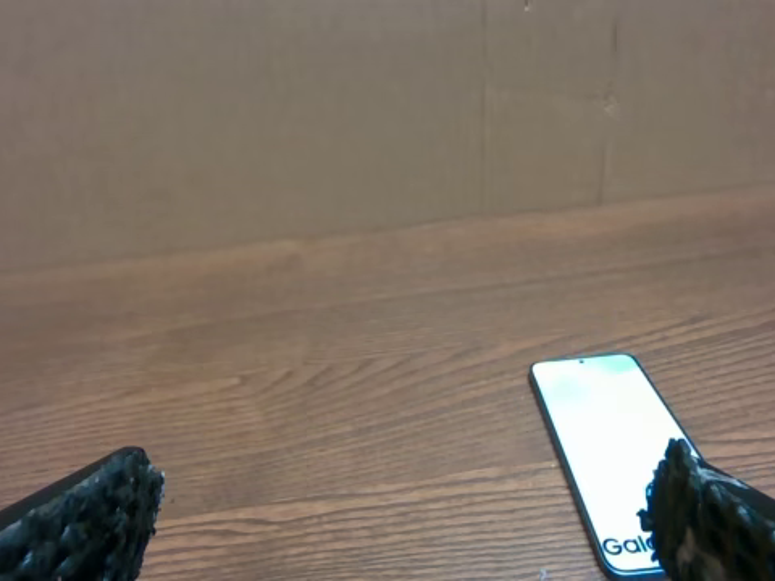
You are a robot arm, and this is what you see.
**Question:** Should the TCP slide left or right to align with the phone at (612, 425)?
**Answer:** Should be right.

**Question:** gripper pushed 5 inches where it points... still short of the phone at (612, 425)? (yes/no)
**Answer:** Yes.

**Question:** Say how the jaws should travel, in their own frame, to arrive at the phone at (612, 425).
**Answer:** Shift 4.8 inches right, 5.5 inches down and 7.0 inches forward.

